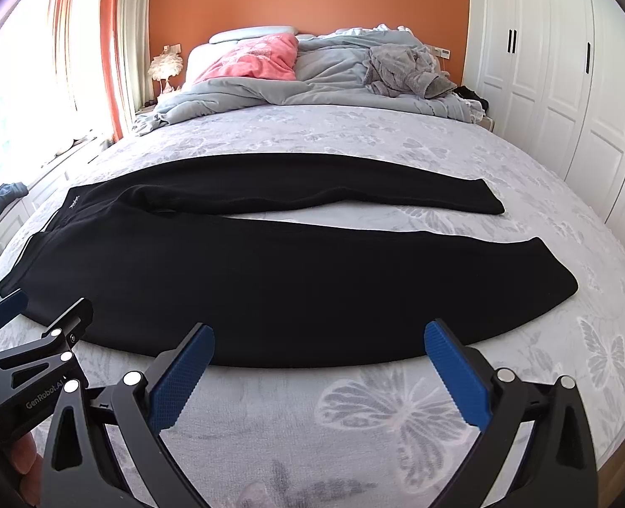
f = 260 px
Looking at pixel (495, 133) and pixel (131, 425), the camera sits closer to pixel (131, 425).
Pixel (460, 200) sits 0.374 m from the camera.
The camera's distance to pixel (275, 94) comes out to 0.933 m.
Straight-line distance, pixel (302, 61) to pixel (141, 335): 1.465 m.
Looking at pixel (141, 335) and pixel (302, 61), the one further back is pixel (302, 61).
From the lens, pixel (405, 110) is about 0.992 m away.
A straight line from pixel (275, 94) to pixel (495, 133) would be 1.747 m long.
Going straight from pixel (131, 425) to pixel (460, 200) covers 0.462 m.
